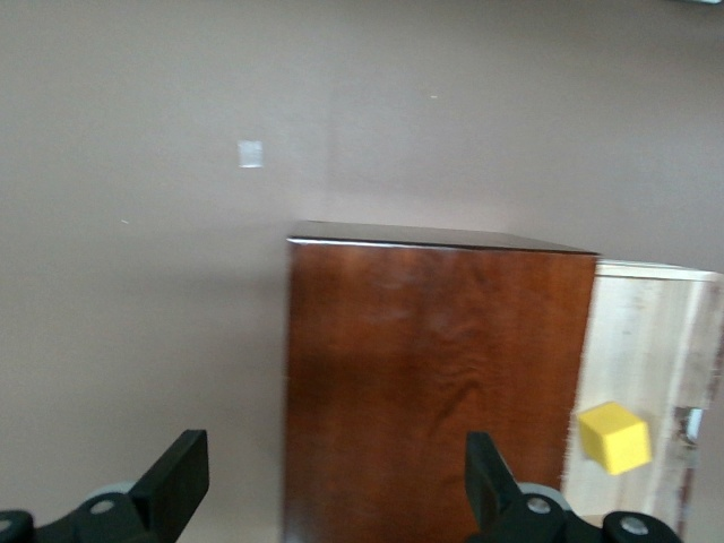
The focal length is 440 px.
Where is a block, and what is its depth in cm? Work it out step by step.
Pixel: (615, 437)
Edge pixels: (584, 450), (647, 424)
Size in pixels = √((647 - 584)² + (450 - 424)²) = 68 px
Physical size ≈ 7.1 cm
Distance from the camera = focal length × physical size / size in pixels = 440 × 7.1 / 68 = 45.9 cm
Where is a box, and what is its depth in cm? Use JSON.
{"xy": [430, 373], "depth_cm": 36.3}
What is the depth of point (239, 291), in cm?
54.1
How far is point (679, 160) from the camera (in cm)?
57.8
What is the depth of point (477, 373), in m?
0.368
